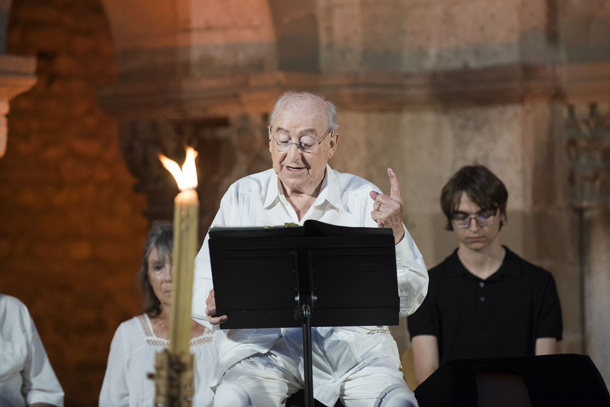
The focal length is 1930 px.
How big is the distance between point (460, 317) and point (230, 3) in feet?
14.2

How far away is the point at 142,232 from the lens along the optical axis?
17578mm

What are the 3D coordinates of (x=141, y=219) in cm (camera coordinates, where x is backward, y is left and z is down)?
(-1755, 149, 15)

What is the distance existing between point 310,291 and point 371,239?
12.3 inches

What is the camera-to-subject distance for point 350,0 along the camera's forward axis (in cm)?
1222

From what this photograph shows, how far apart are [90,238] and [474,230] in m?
8.60

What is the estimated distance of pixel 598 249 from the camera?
12273 mm

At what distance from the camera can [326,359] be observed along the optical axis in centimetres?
725

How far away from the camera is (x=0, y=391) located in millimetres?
8320

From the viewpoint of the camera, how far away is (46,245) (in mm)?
17578

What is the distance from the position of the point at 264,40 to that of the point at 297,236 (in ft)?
22.4

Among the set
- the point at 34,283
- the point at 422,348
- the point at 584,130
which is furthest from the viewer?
the point at 34,283

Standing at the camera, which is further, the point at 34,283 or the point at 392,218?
the point at 34,283

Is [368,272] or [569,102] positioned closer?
[368,272]

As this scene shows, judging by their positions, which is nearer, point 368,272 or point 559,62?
point 368,272

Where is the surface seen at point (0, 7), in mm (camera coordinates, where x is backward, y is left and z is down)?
(-10547, 1665, -1073)

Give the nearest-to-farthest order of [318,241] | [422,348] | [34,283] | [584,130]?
[318,241] < [422,348] < [584,130] < [34,283]

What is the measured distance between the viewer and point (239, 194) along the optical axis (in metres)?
7.72

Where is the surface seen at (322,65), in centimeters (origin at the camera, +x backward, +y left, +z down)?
(-1237, -11, -88)

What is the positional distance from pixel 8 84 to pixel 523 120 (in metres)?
3.37

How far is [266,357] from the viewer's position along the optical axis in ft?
23.9

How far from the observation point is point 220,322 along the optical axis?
667 centimetres

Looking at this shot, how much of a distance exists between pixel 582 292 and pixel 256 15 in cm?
288
